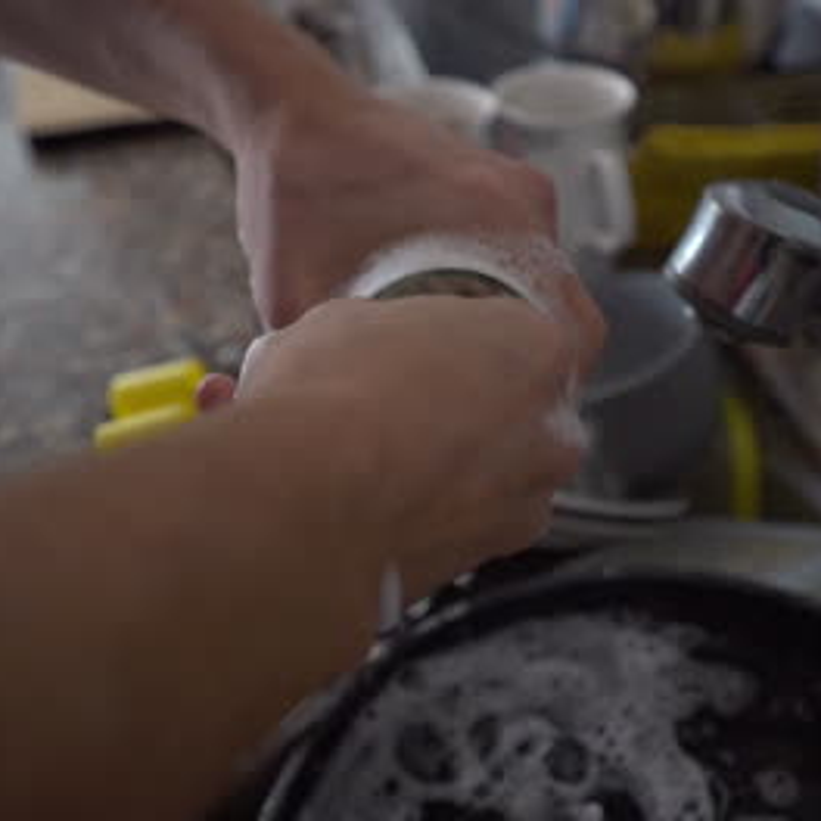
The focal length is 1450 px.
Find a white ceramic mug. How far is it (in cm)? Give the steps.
Location: (573, 147)
Edge pixels: (539, 63), (617, 250)
Apparent size = √((617 - 539)² + (250 - 63)²) = 203 px
Physical size ≈ 9.6 cm
Distance = focal length × physical size / apparent size = 1450 × 9.6 / 203 = 68.6 cm
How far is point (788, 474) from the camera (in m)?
0.661
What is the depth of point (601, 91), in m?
0.732
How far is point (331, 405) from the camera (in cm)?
35.1
